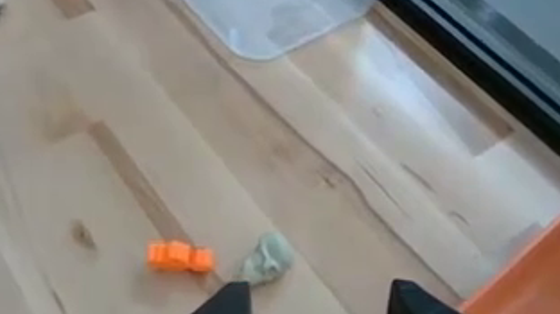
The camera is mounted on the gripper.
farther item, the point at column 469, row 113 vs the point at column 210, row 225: point at column 469, row 113
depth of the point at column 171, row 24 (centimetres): 42
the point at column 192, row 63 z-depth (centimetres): 40
